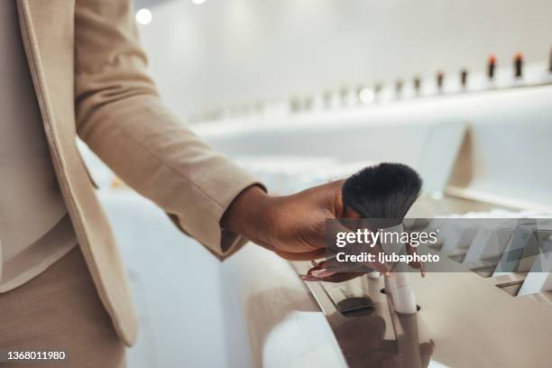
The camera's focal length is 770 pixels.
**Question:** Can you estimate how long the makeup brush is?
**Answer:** 6 in

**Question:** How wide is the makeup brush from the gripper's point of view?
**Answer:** 2 in

